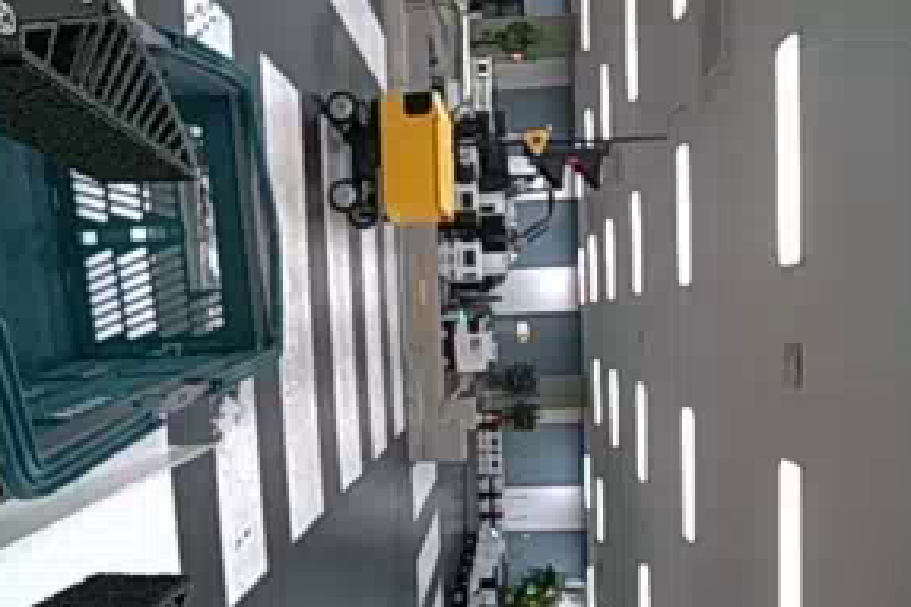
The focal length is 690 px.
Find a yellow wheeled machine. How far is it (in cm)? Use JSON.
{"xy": [398, 128], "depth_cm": 403.5}
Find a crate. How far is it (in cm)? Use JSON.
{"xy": [106, 284], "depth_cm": 50.6}
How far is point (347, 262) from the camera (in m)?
4.499
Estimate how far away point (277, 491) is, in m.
3.071
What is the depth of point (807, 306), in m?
3.757
